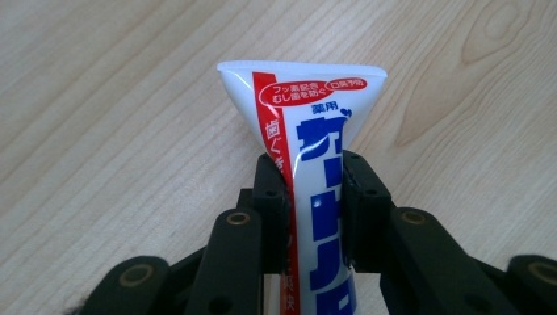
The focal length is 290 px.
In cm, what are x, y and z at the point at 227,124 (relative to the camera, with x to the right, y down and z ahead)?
(-2.4, -1.6, 13.3)

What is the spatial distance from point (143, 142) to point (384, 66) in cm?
12.0

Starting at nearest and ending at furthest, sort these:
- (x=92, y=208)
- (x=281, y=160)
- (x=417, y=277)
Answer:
1. (x=417, y=277)
2. (x=281, y=160)
3. (x=92, y=208)

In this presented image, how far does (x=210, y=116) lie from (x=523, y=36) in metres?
0.164

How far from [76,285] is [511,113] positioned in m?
0.220

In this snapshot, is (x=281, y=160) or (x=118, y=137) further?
(x=118, y=137)

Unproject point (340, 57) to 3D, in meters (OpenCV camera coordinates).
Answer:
(0.030, -0.049, 0.139)

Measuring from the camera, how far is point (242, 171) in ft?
0.432

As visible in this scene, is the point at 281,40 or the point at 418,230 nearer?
the point at 418,230

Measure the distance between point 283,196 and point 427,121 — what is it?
0.321 ft

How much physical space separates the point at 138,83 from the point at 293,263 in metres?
0.108

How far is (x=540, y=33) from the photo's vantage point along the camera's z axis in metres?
0.146

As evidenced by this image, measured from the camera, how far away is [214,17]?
13.8cm

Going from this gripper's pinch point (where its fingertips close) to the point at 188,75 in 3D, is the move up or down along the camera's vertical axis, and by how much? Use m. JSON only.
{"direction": "up", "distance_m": 0.046}

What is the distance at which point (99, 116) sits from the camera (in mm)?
130

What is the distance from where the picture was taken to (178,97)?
13.3 centimetres

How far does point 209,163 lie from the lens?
0.131 m

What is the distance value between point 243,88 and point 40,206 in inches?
4.38

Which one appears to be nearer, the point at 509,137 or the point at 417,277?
the point at 417,277

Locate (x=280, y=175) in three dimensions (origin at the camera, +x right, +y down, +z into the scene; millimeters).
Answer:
(1, 5, 88)

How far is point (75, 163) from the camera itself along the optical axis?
128mm

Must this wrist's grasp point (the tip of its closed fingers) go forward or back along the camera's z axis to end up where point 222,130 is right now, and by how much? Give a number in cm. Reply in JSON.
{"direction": "forward", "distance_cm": 2.0}

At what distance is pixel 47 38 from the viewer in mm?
132

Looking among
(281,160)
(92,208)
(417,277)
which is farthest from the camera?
(92,208)

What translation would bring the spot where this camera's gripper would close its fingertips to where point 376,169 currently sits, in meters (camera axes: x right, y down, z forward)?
(0.037, -0.002, 0.022)

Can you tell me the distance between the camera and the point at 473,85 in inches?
5.57

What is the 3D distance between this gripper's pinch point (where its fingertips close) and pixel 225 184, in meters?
0.038
